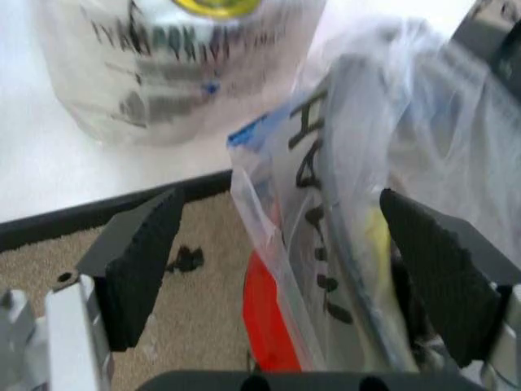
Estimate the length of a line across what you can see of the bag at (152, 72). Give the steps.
True span: about 30.9 cm
Opposite edges: (50, 72), (295, 72)
Span in the image = 295 - 50 = 245 px
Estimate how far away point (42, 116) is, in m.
0.307
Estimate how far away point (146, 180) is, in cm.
45.2
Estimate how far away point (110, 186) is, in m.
0.426
